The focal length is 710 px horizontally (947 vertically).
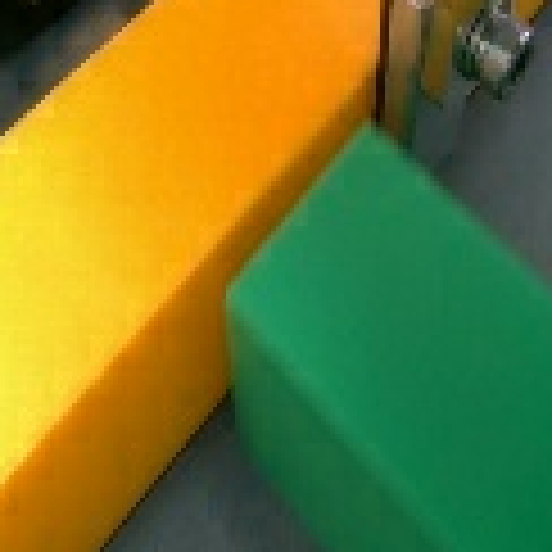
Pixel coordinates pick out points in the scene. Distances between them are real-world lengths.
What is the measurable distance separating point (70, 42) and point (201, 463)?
8.7 centimetres

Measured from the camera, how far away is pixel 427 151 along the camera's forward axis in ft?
0.430

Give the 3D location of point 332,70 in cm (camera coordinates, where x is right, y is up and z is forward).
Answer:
(1.0, 2.6, 11.7)

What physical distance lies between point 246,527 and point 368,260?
0.170 feet

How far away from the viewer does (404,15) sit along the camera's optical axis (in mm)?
105

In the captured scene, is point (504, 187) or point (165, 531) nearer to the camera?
point (165, 531)

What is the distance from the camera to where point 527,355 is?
0.090 metres

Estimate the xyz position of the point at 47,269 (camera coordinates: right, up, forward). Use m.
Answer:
(-0.033, 0.001, 0.104)

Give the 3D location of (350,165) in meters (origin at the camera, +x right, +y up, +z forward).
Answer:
(0.011, 0.012, 0.102)

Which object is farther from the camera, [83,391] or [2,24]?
[2,24]

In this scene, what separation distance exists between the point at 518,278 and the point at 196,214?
0.153 ft

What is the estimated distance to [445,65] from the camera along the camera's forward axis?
10.9 centimetres

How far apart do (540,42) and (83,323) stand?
0.126 meters

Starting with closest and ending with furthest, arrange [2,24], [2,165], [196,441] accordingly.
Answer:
1. [2,165]
2. [196,441]
3. [2,24]

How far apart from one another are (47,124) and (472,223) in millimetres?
68

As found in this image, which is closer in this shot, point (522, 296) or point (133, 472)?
point (522, 296)

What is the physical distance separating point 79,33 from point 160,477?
0.089m

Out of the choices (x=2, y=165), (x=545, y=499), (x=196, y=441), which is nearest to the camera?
(x=545, y=499)

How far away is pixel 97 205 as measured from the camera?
10.8cm

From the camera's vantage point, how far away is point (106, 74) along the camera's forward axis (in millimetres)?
118

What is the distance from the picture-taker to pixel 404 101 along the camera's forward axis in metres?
0.117

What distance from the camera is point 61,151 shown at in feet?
0.368

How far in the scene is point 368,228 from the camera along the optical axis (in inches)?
3.85
